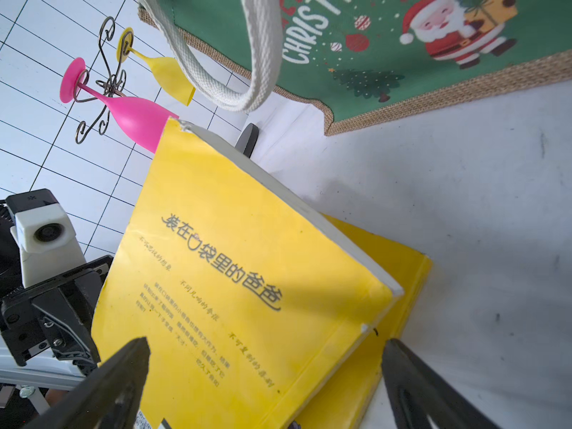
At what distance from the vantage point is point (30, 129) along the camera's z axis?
0.555m

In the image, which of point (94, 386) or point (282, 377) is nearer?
point (94, 386)

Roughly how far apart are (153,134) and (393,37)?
396 mm

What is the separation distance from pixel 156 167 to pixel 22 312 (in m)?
0.189

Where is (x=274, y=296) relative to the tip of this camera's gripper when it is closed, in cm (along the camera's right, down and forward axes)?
(0.2, -1.4, 2.0)

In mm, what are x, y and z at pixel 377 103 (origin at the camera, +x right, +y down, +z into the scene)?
(85, -97, 235)

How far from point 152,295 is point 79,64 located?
16.79 inches

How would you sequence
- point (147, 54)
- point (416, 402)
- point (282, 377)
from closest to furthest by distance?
point (416, 402) < point (282, 377) < point (147, 54)

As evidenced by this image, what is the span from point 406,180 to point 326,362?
0.140m

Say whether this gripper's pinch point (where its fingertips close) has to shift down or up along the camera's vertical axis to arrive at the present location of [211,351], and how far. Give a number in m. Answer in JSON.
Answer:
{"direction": "down", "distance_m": 0.018}

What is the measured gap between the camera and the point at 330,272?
4.14 inches

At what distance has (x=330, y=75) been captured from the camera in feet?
0.734

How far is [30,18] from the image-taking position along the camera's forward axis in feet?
1.772

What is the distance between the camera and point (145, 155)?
690mm

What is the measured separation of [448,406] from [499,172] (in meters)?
0.125

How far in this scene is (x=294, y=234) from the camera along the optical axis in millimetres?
112

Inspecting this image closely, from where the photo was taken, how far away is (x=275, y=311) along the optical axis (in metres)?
0.114

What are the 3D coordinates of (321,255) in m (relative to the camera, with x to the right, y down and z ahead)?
(0.015, 0.017, 0.107)

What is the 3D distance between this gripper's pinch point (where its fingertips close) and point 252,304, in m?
0.027

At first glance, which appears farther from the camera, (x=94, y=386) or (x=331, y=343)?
(x=331, y=343)

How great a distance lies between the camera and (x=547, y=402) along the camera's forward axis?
0.327 ft

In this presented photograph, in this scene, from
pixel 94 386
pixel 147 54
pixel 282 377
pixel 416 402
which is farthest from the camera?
pixel 147 54

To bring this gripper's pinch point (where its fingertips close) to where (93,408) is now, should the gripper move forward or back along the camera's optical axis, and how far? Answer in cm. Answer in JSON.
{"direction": "back", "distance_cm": 3.7}

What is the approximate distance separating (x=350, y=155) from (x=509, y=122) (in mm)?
123

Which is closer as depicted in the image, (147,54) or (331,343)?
(331,343)

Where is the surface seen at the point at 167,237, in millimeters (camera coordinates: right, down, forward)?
(-75, 13, 144)

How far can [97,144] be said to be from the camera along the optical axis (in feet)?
2.062
